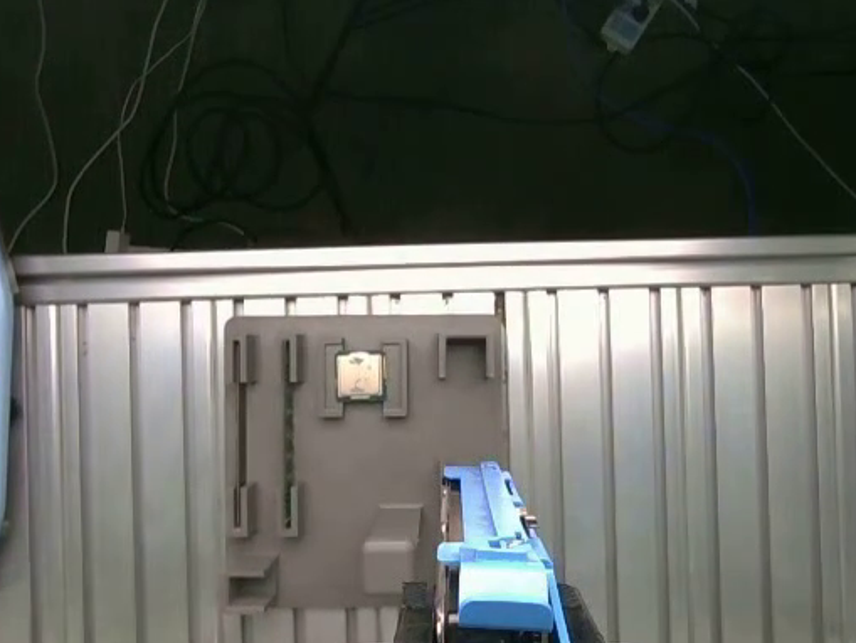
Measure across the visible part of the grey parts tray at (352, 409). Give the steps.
True span ≈ 21.4 cm
Edge pixels: (365, 317), (367, 605)
Span in the image = √((367 − 365)² + (605 − 317)²) = 288 px
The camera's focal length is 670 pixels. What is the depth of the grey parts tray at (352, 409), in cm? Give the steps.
Distance from the camera = focal length × true span / span in the image = 670 × 21.4 / 288 = 49.8 cm
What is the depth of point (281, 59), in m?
1.333
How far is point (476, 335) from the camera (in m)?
0.470
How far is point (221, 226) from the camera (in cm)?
132.4
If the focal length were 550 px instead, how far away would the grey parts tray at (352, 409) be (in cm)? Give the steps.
Distance from the camera = focal length × true span / span in the image = 550 × 21.4 / 288 = 40.9 cm
